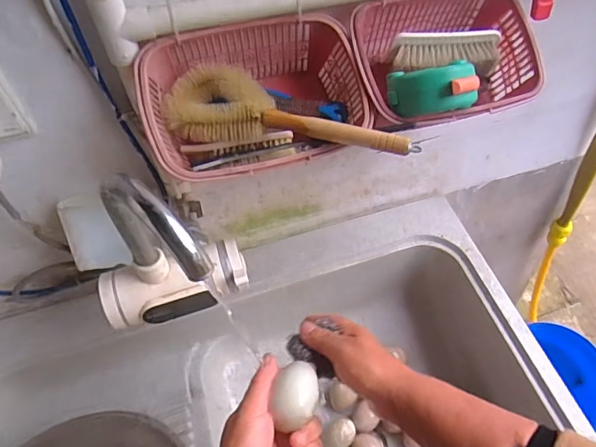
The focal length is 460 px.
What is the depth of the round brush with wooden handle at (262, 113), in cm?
45.3
